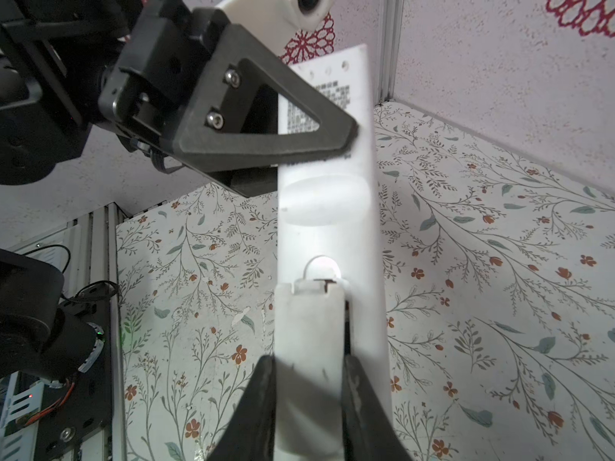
distance from camera to the battery cover (mm) = 94
spatial distance pixel (203, 361) to pixel (216, 391) (mm) = 39
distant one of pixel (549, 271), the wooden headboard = wooden headboard not visible
estimated depth of pixel (171, 134) (mm) = 123
